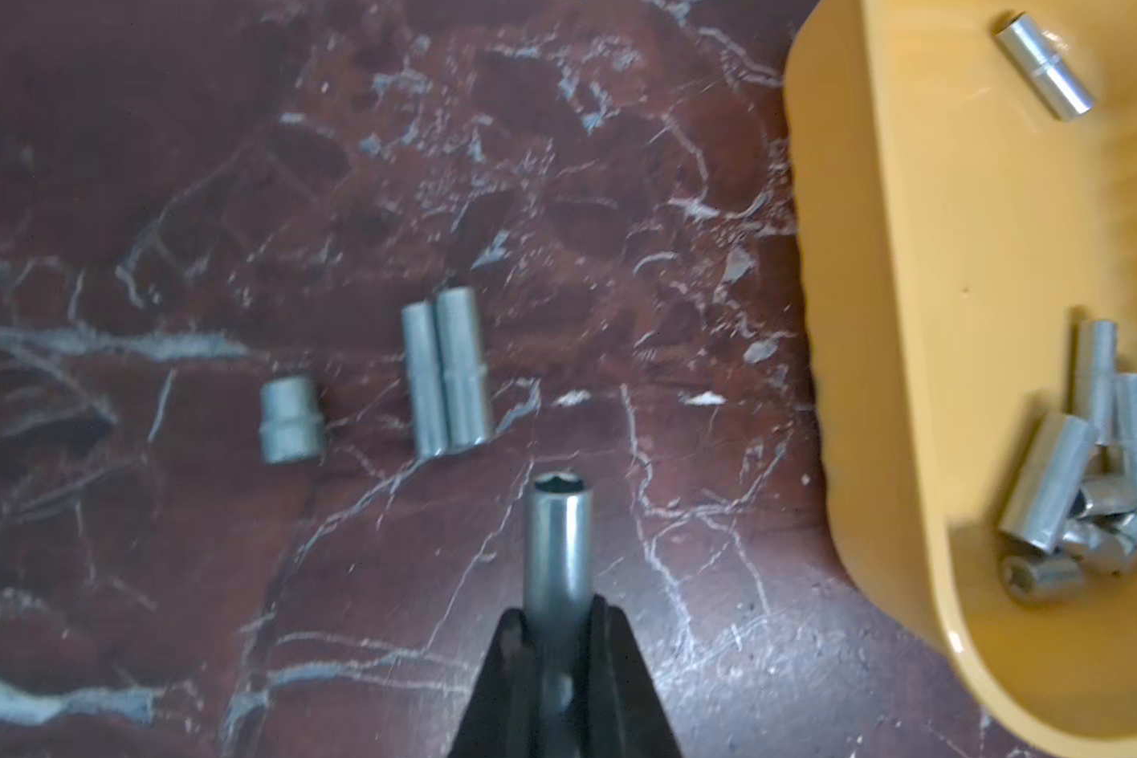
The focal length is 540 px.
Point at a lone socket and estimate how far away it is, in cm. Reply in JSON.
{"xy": [1045, 66], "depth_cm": 21.9}
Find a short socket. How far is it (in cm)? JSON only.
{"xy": [290, 419], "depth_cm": 16.4}
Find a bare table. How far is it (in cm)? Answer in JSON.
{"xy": [41, 118], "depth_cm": 17.8}
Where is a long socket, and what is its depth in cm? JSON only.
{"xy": [559, 544], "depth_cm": 8.6}
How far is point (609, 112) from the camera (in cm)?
20.5
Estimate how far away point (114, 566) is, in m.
0.168
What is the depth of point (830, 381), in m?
0.184
